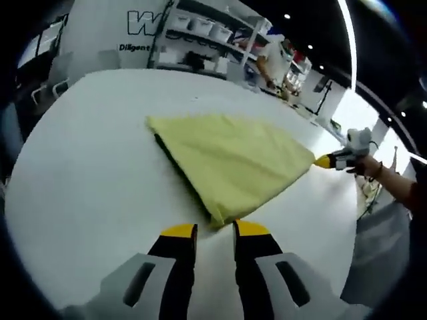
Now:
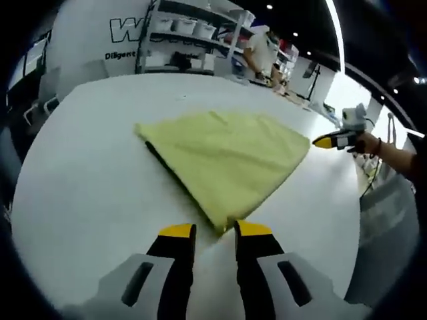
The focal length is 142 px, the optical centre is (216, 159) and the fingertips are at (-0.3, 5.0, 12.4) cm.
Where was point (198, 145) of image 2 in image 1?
[206, 145]
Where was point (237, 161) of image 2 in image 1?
[242, 166]
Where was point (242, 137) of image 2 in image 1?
[249, 143]
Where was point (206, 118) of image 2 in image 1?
[216, 120]
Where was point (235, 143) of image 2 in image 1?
[241, 148]
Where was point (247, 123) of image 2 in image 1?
[255, 130]
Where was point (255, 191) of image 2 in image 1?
[256, 195]
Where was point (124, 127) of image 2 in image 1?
[134, 119]
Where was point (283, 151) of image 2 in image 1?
[286, 162]
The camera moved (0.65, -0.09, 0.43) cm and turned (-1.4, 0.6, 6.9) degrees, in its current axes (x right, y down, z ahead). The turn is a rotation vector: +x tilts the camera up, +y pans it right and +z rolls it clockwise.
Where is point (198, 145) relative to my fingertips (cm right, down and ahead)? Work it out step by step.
In image 1: (206, 145)
Lens distortion: small
Corrected for the turn = (206, 145) rotated by (1.4, -0.6, -6.9) degrees = (203, 143)
Parallax in x = 203 - 198 = 5 px, too small to triangulate
Estimated depth ≈ 20.7 cm
Right of the camera = (x - centre x) × depth / focal length = (198 - 216) × 20.7 / 142 = -2.6 cm
Down from the camera = (y - centre y) × depth / focal length = (145 - 159) × 20.7 / 142 = -2.0 cm
Offset = (right, down, depth) - fingertips = (-2.6, -2.0, 20.7) - (-0.3, 5.0, 12.4) = (-2.3, -7.0, 8.3) cm
Between the fingers? no
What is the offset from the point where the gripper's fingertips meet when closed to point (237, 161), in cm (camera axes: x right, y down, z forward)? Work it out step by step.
In image 1: (242, 166)
Lens distortion: small
Corrected for the turn = (242, 166) rotated by (1.4, -0.6, -6.9) degrees = (241, 159)
Parallax in x = 241 - 237 = 4 px, too small to triangulate
Estimated depth ≈ 20.4 cm
Right of the camera = (x - centre x) × depth / focal length = (237 - 216) × 20.4 / 142 = 3.0 cm
Down from the camera = (y - centre y) × depth / focal length = (161 - 159) × 20.4 / 142 = 0.3 cm
Offset = (right, down, depth) - fingertips = (3.0, 0.3, 20.4) - (-0.3, 5.0, 12.4) = (3.3, -4.7, 8.0) cm
Between the fingers? no
